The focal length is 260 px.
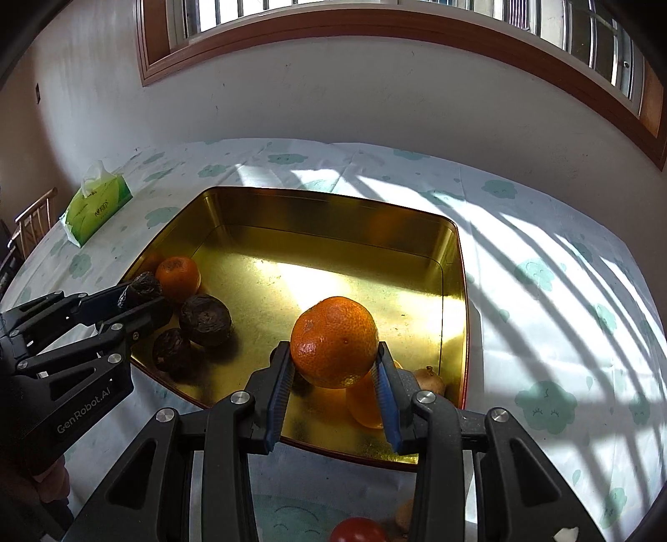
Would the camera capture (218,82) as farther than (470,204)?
Yes

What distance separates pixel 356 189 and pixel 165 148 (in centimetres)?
56.3

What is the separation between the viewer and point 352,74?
0.40 metres

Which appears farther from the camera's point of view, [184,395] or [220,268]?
[220,268]

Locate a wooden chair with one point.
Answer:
(31, 220)

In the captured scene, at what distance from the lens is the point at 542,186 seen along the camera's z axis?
0.40 meters

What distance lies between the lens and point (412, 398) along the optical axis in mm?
76

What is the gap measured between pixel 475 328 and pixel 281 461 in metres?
0.17

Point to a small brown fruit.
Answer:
(402, 515)

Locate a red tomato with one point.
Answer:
[358,530]

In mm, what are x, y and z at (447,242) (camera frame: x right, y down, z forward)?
(94, -33, 192)

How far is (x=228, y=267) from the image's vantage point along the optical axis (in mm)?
221

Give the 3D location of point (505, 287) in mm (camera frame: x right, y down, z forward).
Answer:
(162, 5, 202)

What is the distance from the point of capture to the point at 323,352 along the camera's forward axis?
0.10 meters

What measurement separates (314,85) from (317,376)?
22.79 inches

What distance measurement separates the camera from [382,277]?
210 mm

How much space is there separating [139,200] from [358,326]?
1.442 ft

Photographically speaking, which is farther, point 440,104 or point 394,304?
point 440,104

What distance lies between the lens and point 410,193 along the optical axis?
0.30 m

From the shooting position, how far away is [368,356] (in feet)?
0.33
